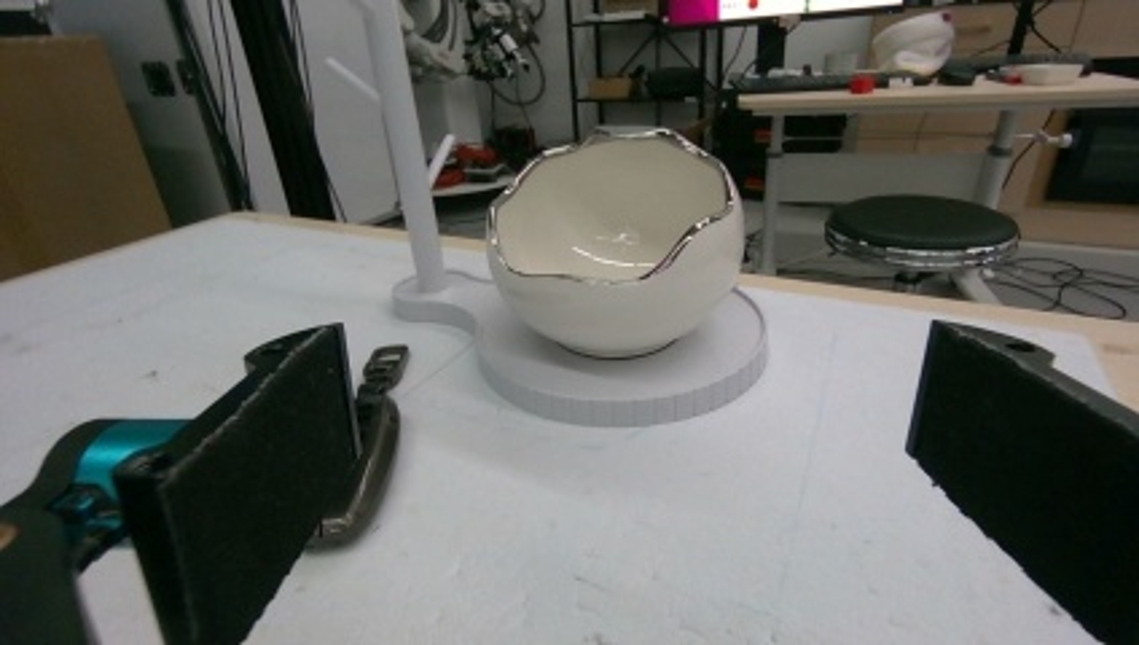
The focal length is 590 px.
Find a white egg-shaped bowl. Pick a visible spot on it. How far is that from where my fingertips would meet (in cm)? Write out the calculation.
Where the fingertips would meet: at (614, 355), depth ≈ 11.2 cm
White egg-shaped bowl: at (613, 229), depth ≈ 35.9 cm
Forward = object depth - fingertip depth = 35.9 - 11.2 = 24.7 cm
Right of the fingertips ≈ 1.9 cm
Down from the fingertips ≈ -6.3 cm
Total distance = √(forward² + right² + down²) = √(24.7² + 1.9² + (-6.3)²) = 25.6 cm
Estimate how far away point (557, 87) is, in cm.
321.4
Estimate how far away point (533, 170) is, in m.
0.338
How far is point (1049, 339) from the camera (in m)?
0.333
